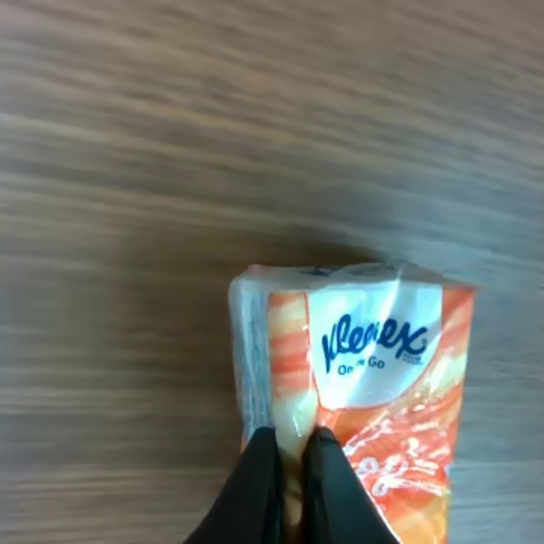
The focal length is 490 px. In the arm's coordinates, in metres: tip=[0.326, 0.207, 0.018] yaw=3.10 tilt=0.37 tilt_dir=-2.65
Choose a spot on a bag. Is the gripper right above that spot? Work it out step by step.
Bag: pixel (352, 331)
Spot straight below the gripper: (255, 383)
Gap right in the image ~ 0.011 m
Gap up in the image ~ 0.024 m
Image right, in the arm's axes = (cos(yaw), sin(yaw)) = (cos(3.10), sin(3.10)) = (-0.999, 0.042)
Image up, in the arm's axes = (-sin(yaw), cos(yaw)) = (-0.042, -0.999)
Move = gap right * image right + gap up * image up = 0.011 * (-0.999, 0.042) + 0.024 * (-0.042, -0.999) = (-0.012, -0.024) m
Target = tip + move = (0.326, 0.207) + (-0.012, -0.024) = (0.314, 0.183) m
Distance to move = sqrt((-0.012)**2 + (-0.024)**2) = 0.027 m
Lined up (within 0.02 m)? 0.027 >= 0.02, so no
